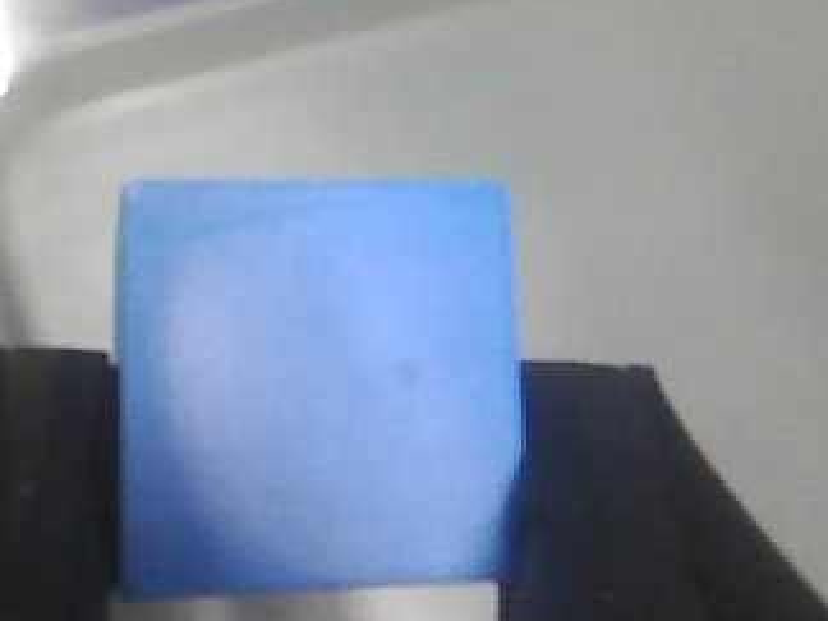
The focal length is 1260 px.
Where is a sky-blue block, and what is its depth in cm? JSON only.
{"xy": [320, 389], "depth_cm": 10.2}
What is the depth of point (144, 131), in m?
0.248
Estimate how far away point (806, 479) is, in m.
0.261
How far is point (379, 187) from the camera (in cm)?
10.7
